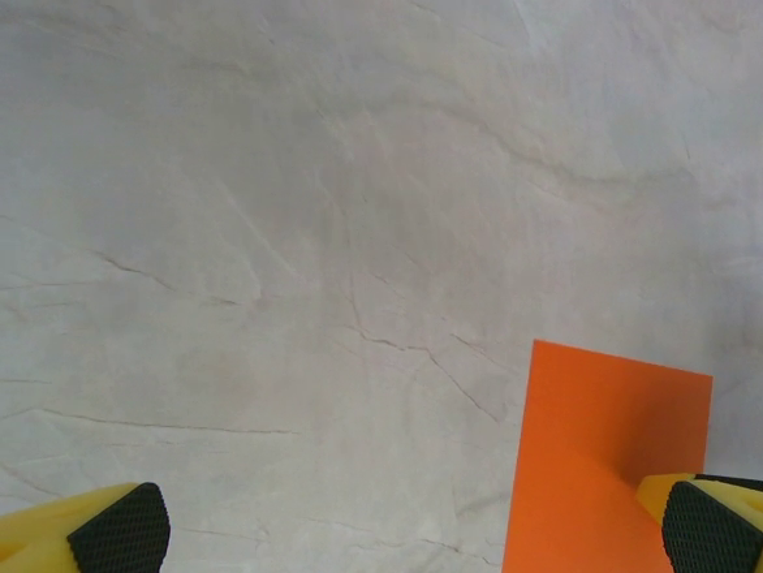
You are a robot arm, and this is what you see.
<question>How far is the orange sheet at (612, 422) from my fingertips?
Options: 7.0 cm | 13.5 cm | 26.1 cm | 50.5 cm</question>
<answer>26.1 cm</answer>
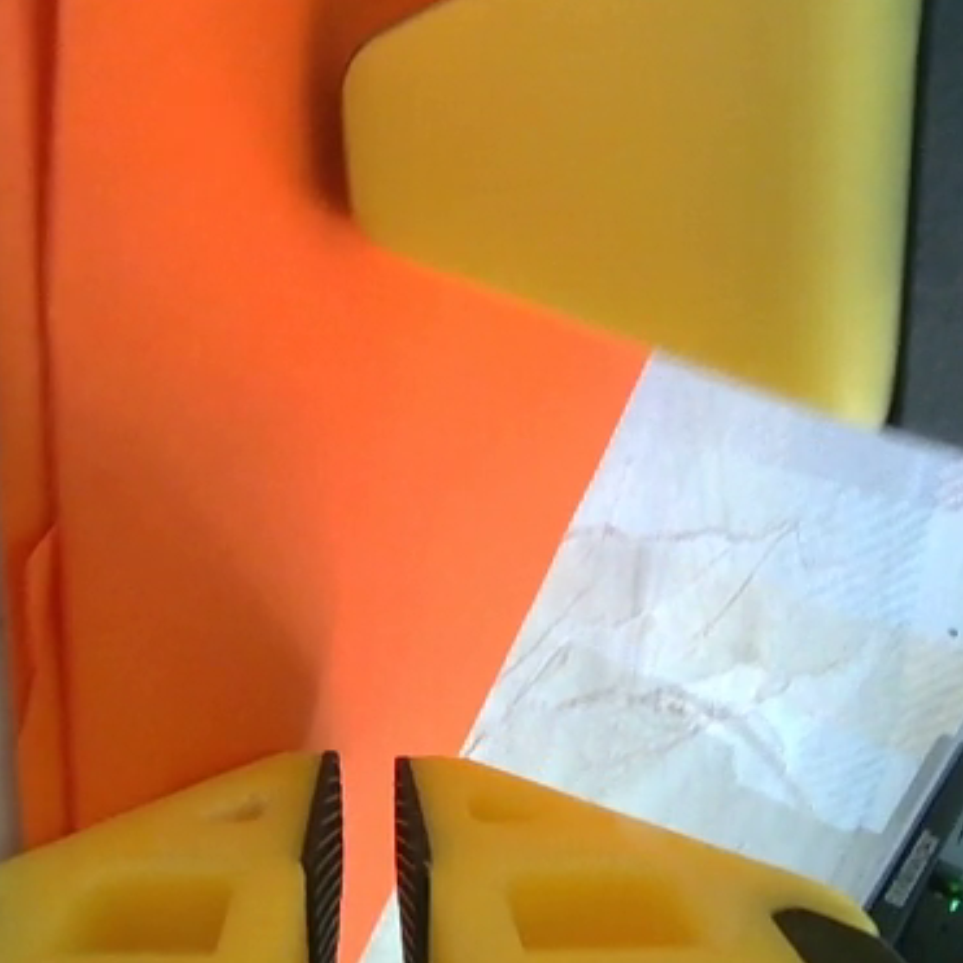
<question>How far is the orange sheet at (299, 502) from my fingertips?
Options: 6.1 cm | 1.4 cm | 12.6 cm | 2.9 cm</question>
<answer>2.9 cm</answer>
